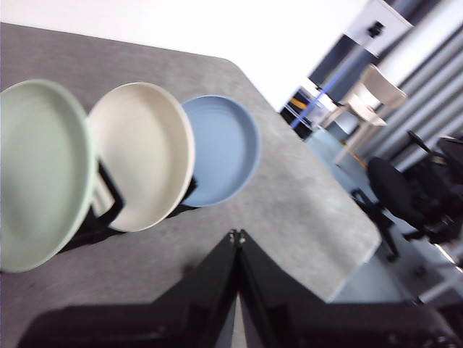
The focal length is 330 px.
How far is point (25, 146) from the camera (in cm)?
37.8
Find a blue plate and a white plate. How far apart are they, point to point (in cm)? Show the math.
Blue plate: at (227, 143), depth: about 57.8 cm
White plate: at (140, 128), depth: about 47.0 cm
Gap in the image plane: about 12.1 cm
Depth gap = 57.8 - 47.0 = 10.8 cm
Distance = sqrt(gap in the image plane^2 + depth gap^2) = sqrt(12.1^2 + 10.8^2) = 16.2 cm
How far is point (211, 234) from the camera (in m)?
0.58
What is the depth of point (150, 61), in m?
0.84
